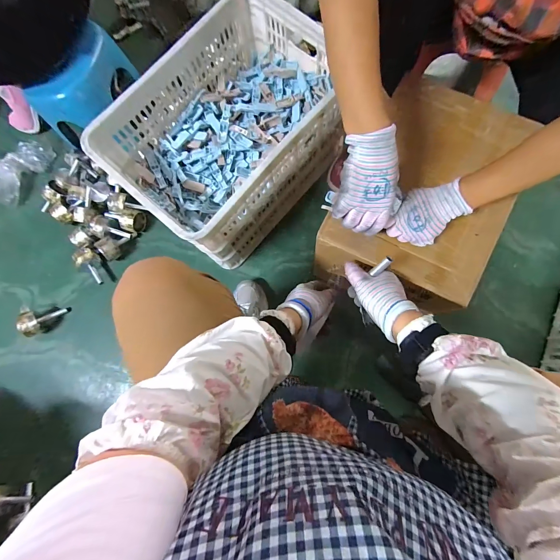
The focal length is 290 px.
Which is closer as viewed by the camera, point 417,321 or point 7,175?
point 417,321

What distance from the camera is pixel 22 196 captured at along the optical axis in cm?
98.0

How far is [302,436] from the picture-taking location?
0.858 feet

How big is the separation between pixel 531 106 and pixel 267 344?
88.9cm

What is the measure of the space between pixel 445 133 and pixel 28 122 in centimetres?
121.9

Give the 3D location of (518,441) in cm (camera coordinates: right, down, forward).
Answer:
(22.2, 15.0, 25.7)

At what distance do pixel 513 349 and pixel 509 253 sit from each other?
295 millimetres

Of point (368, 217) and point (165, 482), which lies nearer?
point (165, 482)

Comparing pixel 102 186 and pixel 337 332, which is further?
pixel 102 186

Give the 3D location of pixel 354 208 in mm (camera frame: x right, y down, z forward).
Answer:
(115, -108, 432)

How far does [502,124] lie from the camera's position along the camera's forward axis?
530mm

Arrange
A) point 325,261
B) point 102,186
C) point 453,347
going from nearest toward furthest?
point 453,347
point 325,261
point 102,186

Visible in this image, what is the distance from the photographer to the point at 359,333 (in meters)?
0.774

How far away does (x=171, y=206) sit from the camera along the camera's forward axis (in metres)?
0.743

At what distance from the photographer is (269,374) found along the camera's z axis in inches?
14.50

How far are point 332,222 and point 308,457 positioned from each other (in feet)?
1.303

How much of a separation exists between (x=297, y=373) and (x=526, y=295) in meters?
0.733

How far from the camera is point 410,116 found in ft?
1.856

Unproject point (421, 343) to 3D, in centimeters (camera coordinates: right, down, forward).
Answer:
(18.7, 8.3, 37.0)

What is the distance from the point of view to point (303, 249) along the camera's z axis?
0.873 m

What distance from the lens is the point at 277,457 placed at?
0.226m

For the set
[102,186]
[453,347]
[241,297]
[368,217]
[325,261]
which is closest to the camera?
[453,347]

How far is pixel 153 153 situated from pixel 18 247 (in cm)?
57.6
